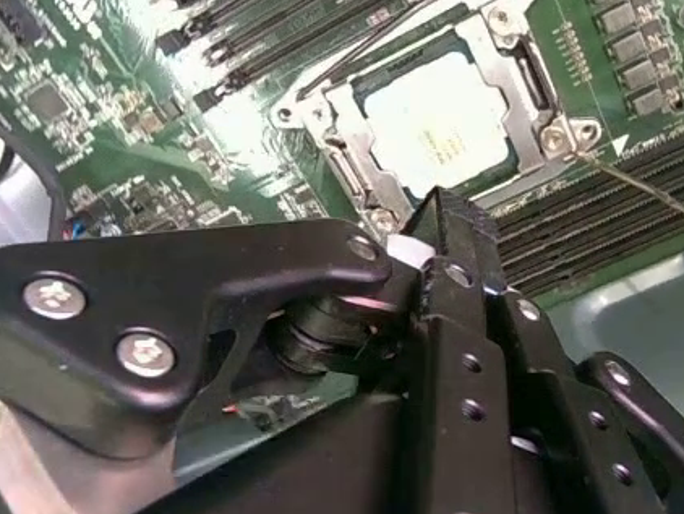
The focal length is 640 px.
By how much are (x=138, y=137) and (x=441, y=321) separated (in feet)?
0.60

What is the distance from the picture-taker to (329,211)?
25.6 cm

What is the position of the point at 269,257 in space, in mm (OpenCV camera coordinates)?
(-11, 0, 101)

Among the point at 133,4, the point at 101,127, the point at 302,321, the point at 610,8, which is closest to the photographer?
the point at 302,321

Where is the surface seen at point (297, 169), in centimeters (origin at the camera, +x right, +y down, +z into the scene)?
(-1.6, -3.3, 24.8)

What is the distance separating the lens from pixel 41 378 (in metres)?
0.07

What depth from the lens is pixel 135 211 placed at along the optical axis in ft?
0.86

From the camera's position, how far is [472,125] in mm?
225

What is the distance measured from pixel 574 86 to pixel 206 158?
138 mm

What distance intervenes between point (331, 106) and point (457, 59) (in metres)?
0.05

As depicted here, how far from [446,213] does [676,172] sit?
0.12 m

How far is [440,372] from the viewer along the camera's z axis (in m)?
0.09

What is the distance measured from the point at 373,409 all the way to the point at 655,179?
19.0cm

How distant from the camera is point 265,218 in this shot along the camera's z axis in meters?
0.26

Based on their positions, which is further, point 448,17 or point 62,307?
point 448,17

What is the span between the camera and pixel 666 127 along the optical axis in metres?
0.22

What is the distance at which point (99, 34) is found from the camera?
23.3cm

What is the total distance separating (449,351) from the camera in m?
0.09

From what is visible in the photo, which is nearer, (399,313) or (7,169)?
(399,313)

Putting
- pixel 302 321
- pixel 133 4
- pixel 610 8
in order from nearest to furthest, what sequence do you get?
pixel 302 321, pixel 610 8, pixel 133 4

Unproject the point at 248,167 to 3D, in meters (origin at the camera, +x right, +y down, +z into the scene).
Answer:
(-0.035, -0.034, 0.250)

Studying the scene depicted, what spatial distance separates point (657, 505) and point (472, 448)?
0.089 ft

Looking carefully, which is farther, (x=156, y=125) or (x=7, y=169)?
(x=7, y=169)
